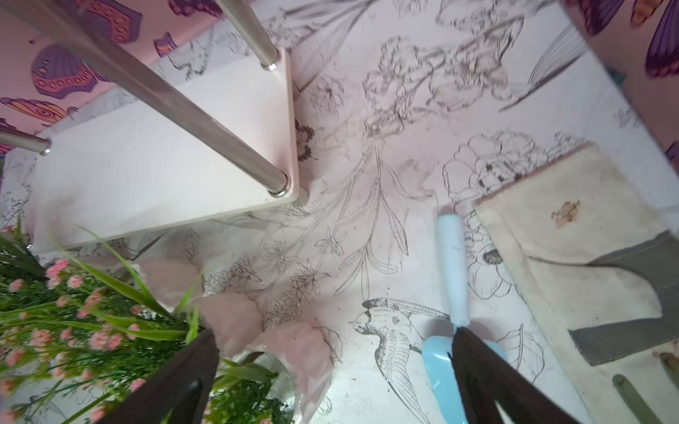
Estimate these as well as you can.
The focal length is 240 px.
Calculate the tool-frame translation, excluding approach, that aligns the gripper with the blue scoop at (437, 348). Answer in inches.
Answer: right 3.9 / down 5.1
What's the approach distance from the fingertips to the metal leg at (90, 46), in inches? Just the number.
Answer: 2.2
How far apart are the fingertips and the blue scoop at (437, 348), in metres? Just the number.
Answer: 0.185
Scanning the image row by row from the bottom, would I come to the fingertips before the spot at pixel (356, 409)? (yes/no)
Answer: no
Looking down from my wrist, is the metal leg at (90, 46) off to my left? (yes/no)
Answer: yes
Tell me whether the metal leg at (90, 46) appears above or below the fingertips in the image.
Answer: above
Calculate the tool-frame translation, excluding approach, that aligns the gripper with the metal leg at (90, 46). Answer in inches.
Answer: left 4.1 / up 3.9
